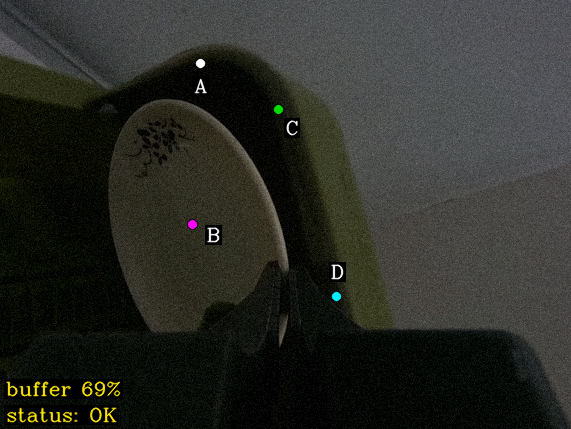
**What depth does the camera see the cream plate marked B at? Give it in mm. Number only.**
177

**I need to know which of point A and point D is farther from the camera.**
point A

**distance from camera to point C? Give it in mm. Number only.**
185

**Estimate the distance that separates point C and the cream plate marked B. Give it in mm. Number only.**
75

